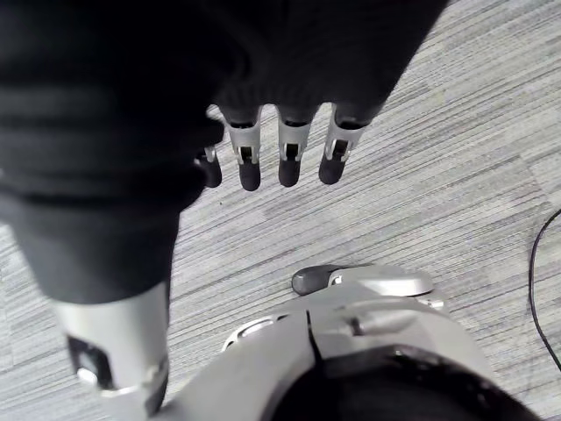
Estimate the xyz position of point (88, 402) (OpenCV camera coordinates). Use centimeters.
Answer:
(-49.2, 47.5, 67.7)

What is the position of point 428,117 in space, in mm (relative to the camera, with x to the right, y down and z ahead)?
(330, -223, 566)

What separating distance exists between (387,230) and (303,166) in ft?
0.778

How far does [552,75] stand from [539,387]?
1.968 feet

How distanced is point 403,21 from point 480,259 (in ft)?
1.903

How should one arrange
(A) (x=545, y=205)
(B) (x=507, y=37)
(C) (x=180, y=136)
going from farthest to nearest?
(B) (x=507, y=37) → (A) (x=545, y=205) → (C) (x=180, y=136)

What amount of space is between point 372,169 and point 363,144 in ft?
0.212

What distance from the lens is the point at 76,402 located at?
68.7cm

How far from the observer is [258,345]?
0.120m

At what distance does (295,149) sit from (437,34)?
68.0cm

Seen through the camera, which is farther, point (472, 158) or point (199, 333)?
point (199, 333)

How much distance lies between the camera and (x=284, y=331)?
0.441ft

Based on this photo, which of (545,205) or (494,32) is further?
(494,32)

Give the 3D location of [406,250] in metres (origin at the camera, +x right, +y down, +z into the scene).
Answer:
(0.267, 0.059, 0.535)

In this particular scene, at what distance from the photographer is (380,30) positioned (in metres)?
0.063

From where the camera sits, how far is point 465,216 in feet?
1.699

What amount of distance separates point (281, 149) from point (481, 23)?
2.388ft

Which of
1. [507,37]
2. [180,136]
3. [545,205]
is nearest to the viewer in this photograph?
[180,136]

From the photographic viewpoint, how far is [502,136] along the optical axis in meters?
0.523

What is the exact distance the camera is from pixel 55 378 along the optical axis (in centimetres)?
72.0

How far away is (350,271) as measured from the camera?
0.549m

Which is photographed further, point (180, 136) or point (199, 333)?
point (199, 333)

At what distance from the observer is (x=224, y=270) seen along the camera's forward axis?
2.084 ft
